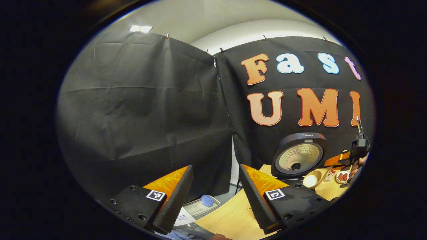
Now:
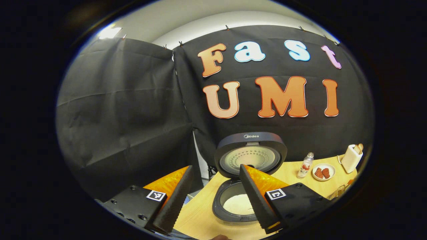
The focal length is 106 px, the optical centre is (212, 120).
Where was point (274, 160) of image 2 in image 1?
[316, 159]
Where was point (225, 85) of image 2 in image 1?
[269, 94]
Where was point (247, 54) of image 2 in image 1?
[288, 65]
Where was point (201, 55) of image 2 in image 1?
[244, 63]
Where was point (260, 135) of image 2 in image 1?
[313, 134]
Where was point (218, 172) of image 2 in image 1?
hidden
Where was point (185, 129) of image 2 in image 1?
[226, 133]
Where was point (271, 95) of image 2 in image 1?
[310, 105]
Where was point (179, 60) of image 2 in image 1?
[221, 66]
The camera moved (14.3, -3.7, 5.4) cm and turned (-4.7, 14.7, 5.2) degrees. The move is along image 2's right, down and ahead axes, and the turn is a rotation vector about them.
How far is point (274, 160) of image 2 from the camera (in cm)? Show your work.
Same point in image 1: (316, 159)
Lens distortion: too large to triangulate
Depth by eye ≈ 29.3 cm
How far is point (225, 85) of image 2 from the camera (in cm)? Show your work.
Same point in image 1: (269, 94)
Lens distortion: too large to triangulate
Depth by eye ≈ 81.6 cm
